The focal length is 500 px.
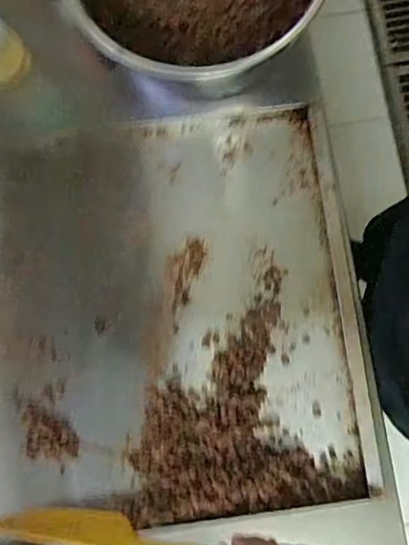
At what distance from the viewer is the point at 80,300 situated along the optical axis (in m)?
0.710

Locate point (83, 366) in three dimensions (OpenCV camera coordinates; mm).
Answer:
(-152, 121, 691)

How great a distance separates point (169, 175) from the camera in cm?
70.4

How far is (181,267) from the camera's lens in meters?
0.684

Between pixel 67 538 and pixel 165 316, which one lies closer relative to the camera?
pixel 67 538

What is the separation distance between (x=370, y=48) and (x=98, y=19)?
4.582 feet

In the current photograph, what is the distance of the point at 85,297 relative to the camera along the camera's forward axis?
709mm

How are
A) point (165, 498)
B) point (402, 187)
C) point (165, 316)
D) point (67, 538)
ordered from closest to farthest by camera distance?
point (67, 538)
point (165, 498)
point (165, 316)
point (402, 187)

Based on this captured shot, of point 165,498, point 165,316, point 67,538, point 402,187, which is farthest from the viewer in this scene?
point 402,187

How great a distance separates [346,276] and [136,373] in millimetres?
302

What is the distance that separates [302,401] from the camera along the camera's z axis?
0.631 metres

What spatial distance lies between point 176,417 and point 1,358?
0.246 meters

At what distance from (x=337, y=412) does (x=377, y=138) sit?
45.76 inches

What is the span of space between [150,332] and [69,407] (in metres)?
0.137

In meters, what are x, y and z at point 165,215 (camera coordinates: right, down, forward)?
(-0.050, -0.080, 0.699)

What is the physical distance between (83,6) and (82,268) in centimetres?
33.2

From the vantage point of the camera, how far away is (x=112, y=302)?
0.701 metres

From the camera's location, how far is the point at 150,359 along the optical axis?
2.224 ft

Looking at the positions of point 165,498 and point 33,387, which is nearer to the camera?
point 165,498

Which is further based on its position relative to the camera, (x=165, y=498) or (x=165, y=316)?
(x=165, y=316)

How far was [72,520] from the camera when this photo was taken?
545 mm

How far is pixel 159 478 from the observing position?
0.629 meters

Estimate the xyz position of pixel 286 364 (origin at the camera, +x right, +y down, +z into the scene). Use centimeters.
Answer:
(10.9, 11.8, 64.0)
